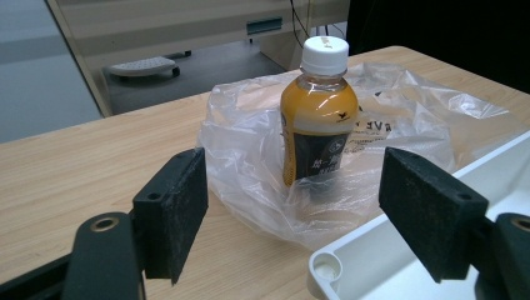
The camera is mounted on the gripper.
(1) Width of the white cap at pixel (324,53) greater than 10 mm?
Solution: Yes
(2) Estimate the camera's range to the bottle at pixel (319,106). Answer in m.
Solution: 0.185 m
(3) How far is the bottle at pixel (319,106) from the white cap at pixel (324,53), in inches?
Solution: 1.4 in
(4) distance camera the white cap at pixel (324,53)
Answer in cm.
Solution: 17.0 cm
